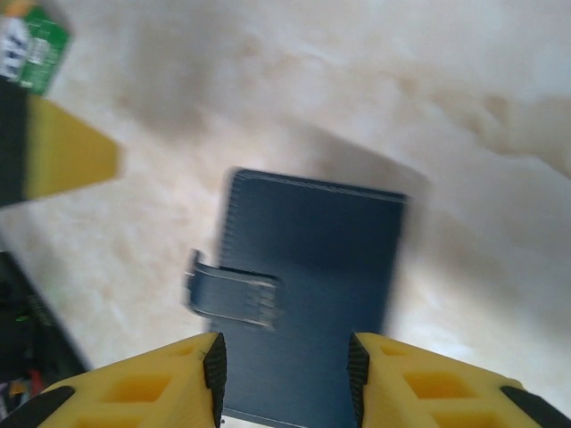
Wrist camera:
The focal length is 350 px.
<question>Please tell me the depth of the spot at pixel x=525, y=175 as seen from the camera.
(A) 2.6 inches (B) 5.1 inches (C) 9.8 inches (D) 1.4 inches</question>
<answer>(B)</answer>
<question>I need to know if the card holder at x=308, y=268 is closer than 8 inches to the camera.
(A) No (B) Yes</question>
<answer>(B)</answer>
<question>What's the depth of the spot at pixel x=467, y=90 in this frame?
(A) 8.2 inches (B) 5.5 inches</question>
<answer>(B)</answer>
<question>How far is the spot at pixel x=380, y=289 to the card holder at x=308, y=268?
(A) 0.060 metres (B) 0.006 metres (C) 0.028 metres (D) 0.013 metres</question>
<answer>(C)</answer>
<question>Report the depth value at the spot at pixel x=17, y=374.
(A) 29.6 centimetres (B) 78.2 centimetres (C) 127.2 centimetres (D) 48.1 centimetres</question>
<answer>(A)</answer>
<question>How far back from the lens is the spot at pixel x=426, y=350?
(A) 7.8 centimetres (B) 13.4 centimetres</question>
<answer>(A)</answer>
